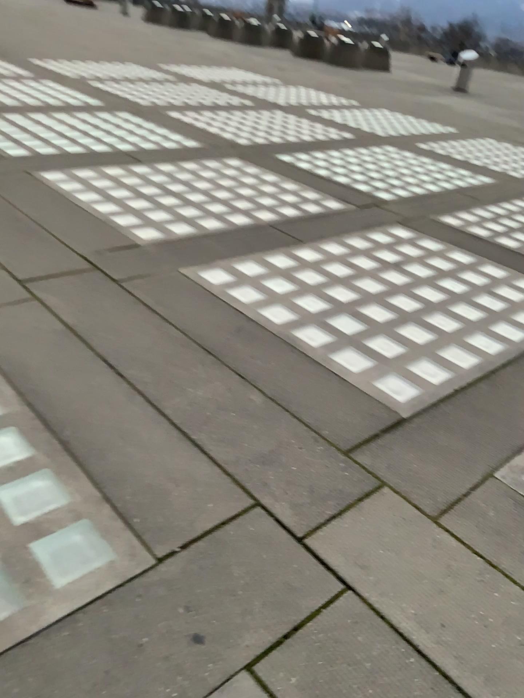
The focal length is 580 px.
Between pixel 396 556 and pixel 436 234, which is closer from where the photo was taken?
pixel 396 556

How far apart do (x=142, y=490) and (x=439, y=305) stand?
2.35m

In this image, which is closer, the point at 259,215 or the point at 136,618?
the point at 136,618

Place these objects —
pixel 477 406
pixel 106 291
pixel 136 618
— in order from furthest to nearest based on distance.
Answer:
pixel 106 291 → pixel 477 406 → pixel 136 618

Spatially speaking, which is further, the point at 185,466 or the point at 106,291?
the point at 106,291

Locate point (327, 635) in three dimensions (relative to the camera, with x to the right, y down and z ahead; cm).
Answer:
(18, 79, 157)

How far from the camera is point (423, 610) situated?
66.0 inches

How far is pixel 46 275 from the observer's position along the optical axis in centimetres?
326

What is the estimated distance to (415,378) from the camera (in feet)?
9.12

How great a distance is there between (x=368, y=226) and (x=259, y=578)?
357 centimetres

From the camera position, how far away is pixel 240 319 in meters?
3.10

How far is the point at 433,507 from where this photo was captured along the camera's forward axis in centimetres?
205

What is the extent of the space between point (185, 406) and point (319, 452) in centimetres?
58

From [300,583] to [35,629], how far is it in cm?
73

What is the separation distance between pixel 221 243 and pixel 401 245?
1429 millimetres

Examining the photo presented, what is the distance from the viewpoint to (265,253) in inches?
155

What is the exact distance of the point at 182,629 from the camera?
154 cm

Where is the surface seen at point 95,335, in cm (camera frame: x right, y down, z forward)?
(-79, -3, 277)

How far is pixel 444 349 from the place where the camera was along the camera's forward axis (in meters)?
3.10

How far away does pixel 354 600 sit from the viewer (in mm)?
1678

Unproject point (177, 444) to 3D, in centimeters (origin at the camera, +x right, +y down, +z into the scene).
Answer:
(-31, 38, 217)

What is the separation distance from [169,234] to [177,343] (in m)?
1.44

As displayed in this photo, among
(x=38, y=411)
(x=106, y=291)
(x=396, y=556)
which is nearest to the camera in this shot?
(x=396, y=556)
